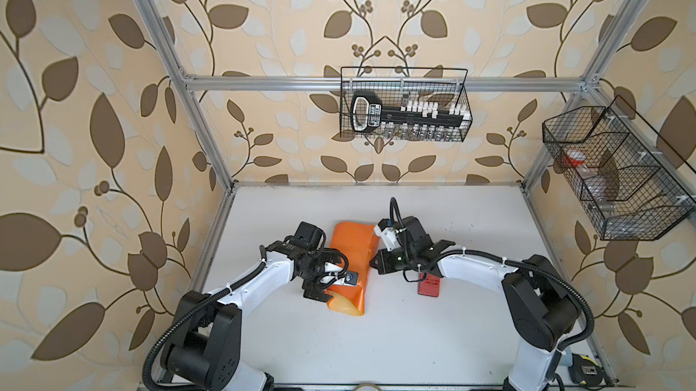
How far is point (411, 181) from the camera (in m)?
1.25
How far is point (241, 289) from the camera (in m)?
0.50
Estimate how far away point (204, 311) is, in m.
0.48
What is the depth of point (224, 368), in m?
0.45
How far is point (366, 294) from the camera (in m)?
0.94
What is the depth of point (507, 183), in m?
1.25
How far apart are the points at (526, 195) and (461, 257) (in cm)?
79.0
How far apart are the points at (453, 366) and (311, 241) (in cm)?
51.2
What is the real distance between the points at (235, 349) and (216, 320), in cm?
6.2
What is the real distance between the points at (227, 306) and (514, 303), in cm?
44.3
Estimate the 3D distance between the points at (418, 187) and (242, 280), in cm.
84.4
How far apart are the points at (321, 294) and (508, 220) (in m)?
0.73
